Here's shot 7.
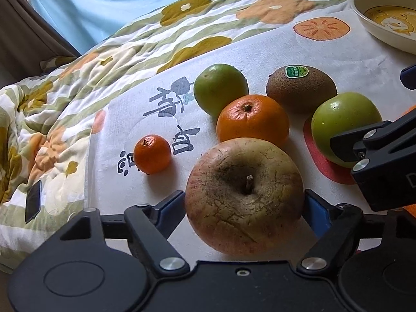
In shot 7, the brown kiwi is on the right.
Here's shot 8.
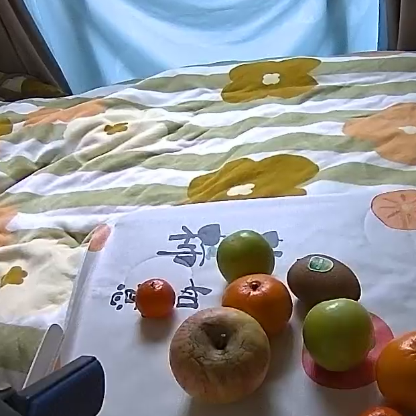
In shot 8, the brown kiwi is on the right.
